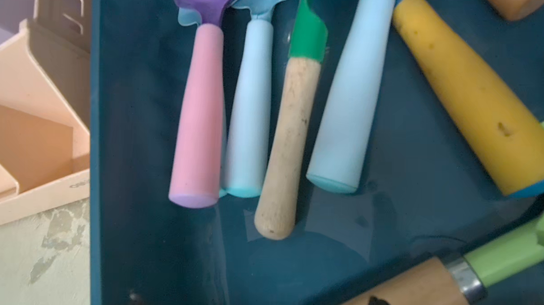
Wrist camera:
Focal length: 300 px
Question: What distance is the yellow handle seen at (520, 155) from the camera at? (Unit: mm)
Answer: 118 mm

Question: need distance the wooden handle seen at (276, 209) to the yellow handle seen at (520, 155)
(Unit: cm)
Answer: 10.5 cm

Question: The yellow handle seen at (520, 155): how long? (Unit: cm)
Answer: 9.7 cm

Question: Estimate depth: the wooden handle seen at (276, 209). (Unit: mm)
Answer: 157 mm

